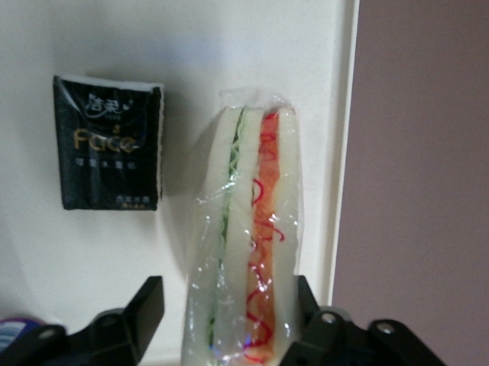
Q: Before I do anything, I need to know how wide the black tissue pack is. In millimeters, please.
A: 53 mm
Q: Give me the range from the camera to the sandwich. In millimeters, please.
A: 135 mm
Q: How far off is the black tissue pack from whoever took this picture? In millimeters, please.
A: 158 mm
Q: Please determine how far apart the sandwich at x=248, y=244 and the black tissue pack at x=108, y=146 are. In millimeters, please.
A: 93 mm
